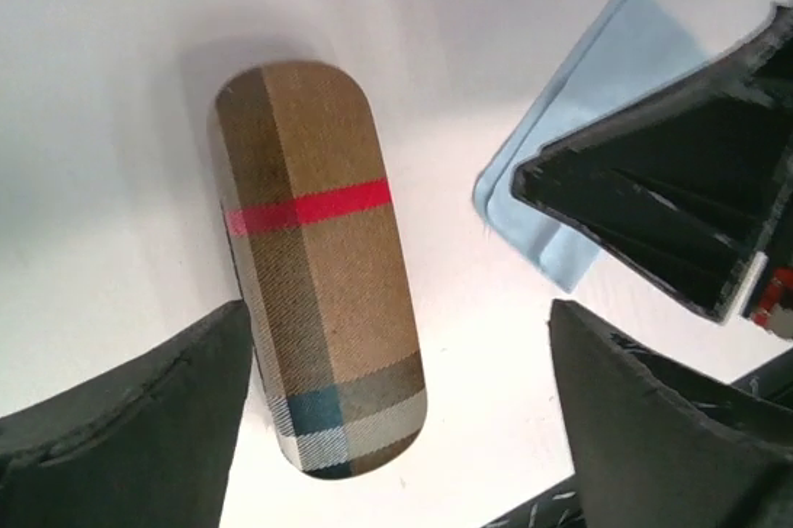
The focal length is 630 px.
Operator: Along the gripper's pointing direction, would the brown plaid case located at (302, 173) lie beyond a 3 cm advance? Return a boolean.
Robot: True
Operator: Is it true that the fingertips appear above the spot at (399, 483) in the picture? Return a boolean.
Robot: True.
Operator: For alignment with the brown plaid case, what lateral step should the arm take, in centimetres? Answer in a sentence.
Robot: Compared with the fingertips, the brown plaid case sits off to the side by 3.4 cm left.
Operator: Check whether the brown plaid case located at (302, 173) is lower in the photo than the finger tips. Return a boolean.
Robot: False.
